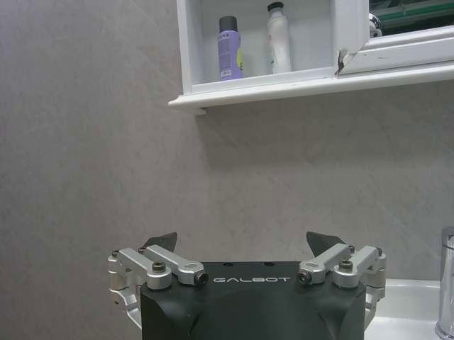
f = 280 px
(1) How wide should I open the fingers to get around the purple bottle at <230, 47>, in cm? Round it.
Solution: Probably around 4 cm.
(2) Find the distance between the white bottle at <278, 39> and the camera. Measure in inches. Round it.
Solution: 20 in, roughly.
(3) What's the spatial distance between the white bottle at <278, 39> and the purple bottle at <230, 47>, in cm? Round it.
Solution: It's about 9 cm.
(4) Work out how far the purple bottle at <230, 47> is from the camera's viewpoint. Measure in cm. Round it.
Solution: The camera is 50 cm from the purple bottle at <230, 47>.
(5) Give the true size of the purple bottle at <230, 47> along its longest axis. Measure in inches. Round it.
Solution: I make the purple bottle at <230, 47> about 5 in.
